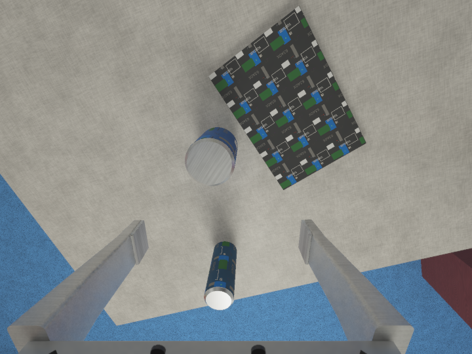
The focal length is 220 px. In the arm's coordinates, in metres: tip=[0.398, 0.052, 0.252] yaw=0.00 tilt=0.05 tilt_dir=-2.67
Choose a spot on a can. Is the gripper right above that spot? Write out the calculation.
Can: pixel (212, 157)
Spot straight below the gripper: (238, 144)
Offset right in the picture ≈ -0.033 m
Offset up in the picture ≈ 0.006 m, ignoring height (the point only appears below the landing spot because of the viewpoint)
Picture right, in the arm's axes = (cos(yaw), sin(yaw)) = (cos(0.00), sin(0.00)) = (1.000, 0.000)
Picture up, in the arm's axes = (-sin(yaw), cos(yaw)) = (0.000, 1.000)
Move = offset right * picture right + offset up * picture up = -0.033 * (1.000, 0.000) + 0.006 * (0.000, 1.000) = (-0.033, 0.006) m
Target = tip + move = (0.398, 0.052) + (-0.033, 0.006) = (0.365, 0.058) m
Distance to move = sqrt((-0.033)^2 + 0.006^2) = 0.034 m
Lined up (within 0.02 m)? 0.034 >= 0.02, so no
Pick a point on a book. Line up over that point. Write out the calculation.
Book: pixel (288, 101)
Spot straight below the gripper: (238, 144)
Offset right in the picture ≈ 0.087 m
Offset up in the picture ≈ 0.078 m
Picture right, in the arm's axes = (cos(yaw), sin(yaw)) = (cos(0.00), sin(0.00)) = (1.000, 0.000)
Picture up, in the arm's axes = (-sin(yaw), cos(yaw)) = (0.000, 1.000)
Move = offset right * picture right + offset up * picture up = 0.087 * (1.000, 0.000) + 0.078 * (0.000, 1.000) = (0.087, 0.078) m
Target = tip + move = (0.398, 0.052) + (0.087, 0.078) = (0.485, 0.130) m
Distance to move = sqrt(0.087^2 + 0.078^2) = 0.117 m
Already lined up (within 0.02 m)? 0.117 >= 0.02, so no
